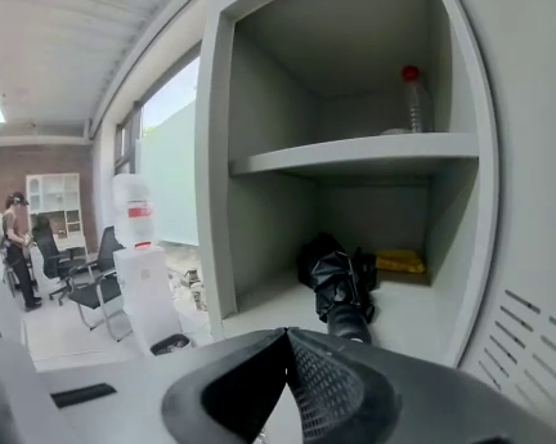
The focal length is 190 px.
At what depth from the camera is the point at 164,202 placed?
6.011 ft

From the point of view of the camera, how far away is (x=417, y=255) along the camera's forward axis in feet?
1.289

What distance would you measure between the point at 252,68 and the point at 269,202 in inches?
8.65

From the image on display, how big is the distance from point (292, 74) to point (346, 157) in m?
0.305

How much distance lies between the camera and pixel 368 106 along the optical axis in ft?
1.394

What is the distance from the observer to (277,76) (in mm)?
310

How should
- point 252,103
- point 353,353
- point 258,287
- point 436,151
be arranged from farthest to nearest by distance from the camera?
point 258,287 → point 252,103 → point 436,151 → point 353,353

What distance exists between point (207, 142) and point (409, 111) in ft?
1.271

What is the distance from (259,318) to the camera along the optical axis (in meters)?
0.237

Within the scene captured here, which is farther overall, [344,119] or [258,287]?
[344,119]

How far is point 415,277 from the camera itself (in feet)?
1.086

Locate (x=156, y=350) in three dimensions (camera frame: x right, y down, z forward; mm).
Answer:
(-822, 842, 1034)

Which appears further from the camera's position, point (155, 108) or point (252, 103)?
point (155, 108)

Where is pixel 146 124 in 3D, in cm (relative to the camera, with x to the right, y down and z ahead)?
(-166.8, -123.7, 207.9)

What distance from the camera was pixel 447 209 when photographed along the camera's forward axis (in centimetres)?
22.6

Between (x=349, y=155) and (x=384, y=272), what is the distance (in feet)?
1.013

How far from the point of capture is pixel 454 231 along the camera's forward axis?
0.611ft

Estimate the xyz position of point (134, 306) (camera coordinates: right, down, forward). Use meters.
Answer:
(-0.901, 0.516, 1.005)

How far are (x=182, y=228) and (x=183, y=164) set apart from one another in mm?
565

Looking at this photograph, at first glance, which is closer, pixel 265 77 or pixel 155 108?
pixel 265 77

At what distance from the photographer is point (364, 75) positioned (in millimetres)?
355

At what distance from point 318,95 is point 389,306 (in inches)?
20.09

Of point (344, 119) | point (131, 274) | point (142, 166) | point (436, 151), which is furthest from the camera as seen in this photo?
point (142, 166)
